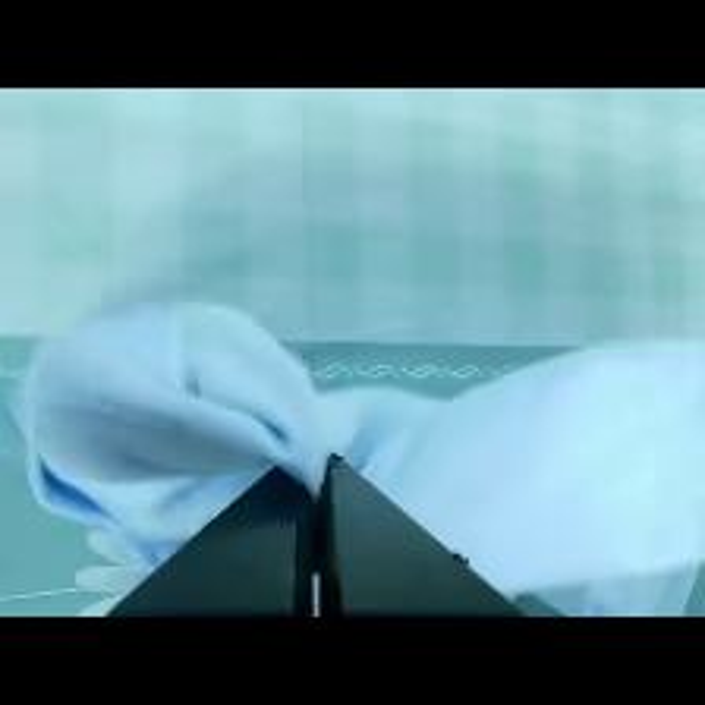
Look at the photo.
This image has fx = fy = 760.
Looking through the camera, the spot at pixel (618, 221) is about 59 centimetres away.
The real-world distance between the spot at pixel (618, 221) and the spot at pixel (627, 262) is approximately 3 centimetres.
The range from the camera to the spot at pixel (643, 177) is 61 centimetres.
Relative to the spot at pixel (228, 228), the spot at pixel (627, 262) is further back by 15 centimetres.
The range from the camera to the spot at pixel (514, 316) is 53 centimetres.
In this image, the depth of the spot at pixel (275, 171) is roughly 46 centimetres.
Seen from the camera, the spot at pixel (322, 313) lies at a depth of 46 centimetres.
